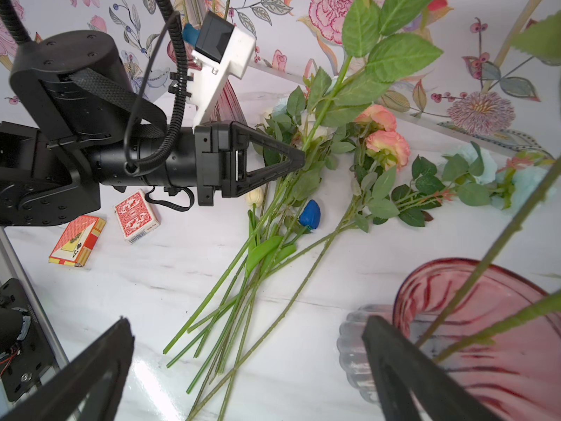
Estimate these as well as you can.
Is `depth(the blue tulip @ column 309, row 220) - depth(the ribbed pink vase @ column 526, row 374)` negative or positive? positive
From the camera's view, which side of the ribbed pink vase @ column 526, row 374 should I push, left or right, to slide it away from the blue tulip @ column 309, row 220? left
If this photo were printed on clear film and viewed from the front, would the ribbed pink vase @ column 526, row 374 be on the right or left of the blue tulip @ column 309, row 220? right
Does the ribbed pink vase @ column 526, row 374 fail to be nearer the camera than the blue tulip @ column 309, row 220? no
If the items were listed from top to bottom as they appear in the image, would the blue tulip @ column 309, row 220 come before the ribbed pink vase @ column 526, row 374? yes
